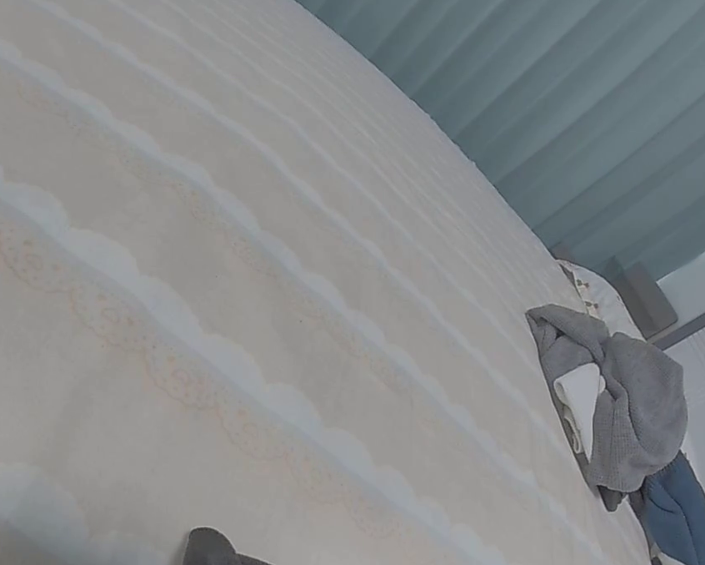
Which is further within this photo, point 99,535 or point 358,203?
point 358,203

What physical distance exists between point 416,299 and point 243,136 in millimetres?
149

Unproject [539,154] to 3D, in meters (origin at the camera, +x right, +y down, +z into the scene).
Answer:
(0.608, -0.416, 1.435)

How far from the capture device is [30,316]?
0.096m

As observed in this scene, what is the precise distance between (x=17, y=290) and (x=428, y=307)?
0.833 ft

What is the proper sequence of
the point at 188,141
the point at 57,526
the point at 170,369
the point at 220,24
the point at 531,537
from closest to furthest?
the point at 57,526 → the point at 170,369 → the point at 188,141 → the point at 531,537 → the point at 220,24

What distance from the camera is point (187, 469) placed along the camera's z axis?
0.105m

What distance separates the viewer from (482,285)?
45.2 cm

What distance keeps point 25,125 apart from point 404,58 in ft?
4.452

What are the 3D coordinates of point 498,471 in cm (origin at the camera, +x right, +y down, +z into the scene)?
(9.5, 10.8, 25.4)

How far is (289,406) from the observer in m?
0.151

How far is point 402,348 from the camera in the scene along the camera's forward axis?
24.3cm

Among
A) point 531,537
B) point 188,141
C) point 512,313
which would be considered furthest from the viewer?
point 512,313

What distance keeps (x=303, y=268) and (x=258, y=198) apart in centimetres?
4.6

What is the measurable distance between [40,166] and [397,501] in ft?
0.627

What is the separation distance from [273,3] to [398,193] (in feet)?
1.877

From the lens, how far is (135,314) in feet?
0.407

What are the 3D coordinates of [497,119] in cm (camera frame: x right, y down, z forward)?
(46.4, -50.6, 139.2)

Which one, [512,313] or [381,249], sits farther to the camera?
[512,313]

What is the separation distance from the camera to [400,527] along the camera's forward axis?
158mm

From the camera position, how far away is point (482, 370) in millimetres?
319

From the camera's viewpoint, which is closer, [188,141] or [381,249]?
[188,141]

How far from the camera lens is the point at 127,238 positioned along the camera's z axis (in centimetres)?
14.1
